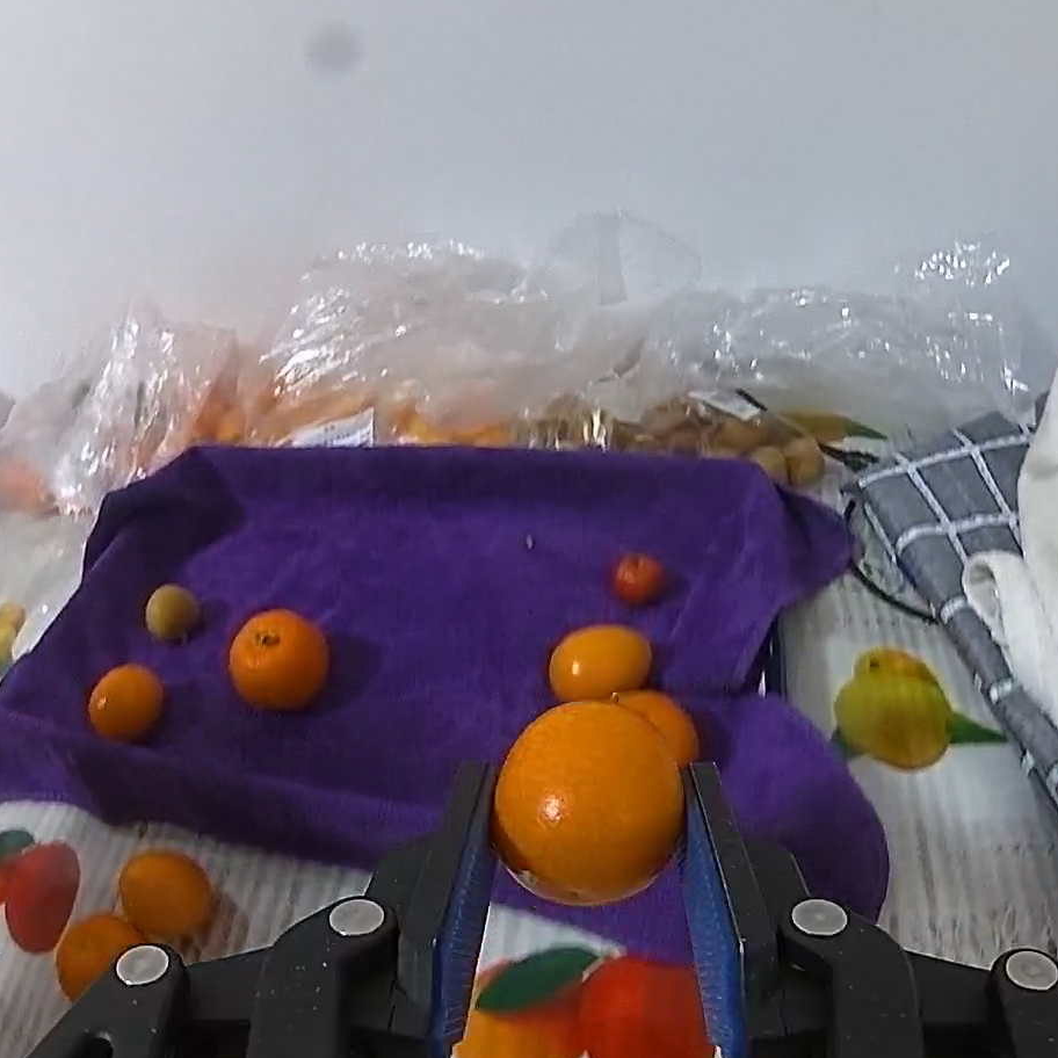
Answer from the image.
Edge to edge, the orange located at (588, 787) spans 2.9cm.
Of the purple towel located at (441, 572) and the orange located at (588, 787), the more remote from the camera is the purple towel.
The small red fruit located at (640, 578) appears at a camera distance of 30.6cm.
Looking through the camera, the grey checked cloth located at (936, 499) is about 30.8cm away.
